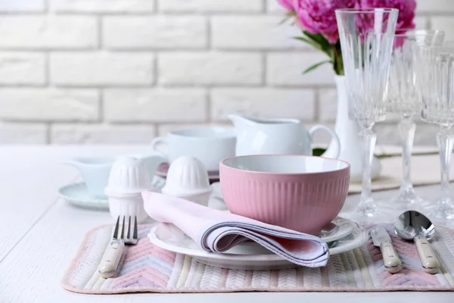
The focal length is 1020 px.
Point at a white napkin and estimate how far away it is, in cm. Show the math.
Pixel: (234, 229)
Edges: (145, 205), (328, 255)
Size in pixels = √((328 - 145)² + (255 - 205)²) = 190 px
Physical size ≈ 19.2 cm
Depth = focal length × physical size / size in pixels = 1020 × 19.2 / 190 = 103.1 cm
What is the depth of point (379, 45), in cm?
130.5
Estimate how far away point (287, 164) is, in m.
1.180
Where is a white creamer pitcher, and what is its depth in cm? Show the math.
Pixel: (275, 136)
Edges: (236, 132), (339, 142)
Size in pixels = √((339 - 236)² + (142 - 132)²) = 103 px
Physical size ≈ 14.3 cm
Depth = focal length × physical size / size in pixels = 1020 × 14.3 / 103 = 141.6 cm
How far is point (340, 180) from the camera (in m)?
1.085
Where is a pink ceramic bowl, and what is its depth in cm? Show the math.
Pixel: (285, 189)
Edges: (222, 183), (346, 194)
Size in pixels = √((346 - 222)² + (194 - 183)²) = 124 px
Physical size ≈ 13.1 cm
Depth = focal length × physical size / size in pixels = 1020 × 13.1 / 124 = 107.8 cm
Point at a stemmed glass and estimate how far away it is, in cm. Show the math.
Pixel: (366, 78)
Edges: (366, 8), (368, 216)
Size in pixels = √((368 - 366)² + (216 - 8)²) = 208 px
Physical size ≈ 26.7 cm
Depth = focal length × physical size / size in pixels = 1020 × 26.7 / 208 = 130.9 cm
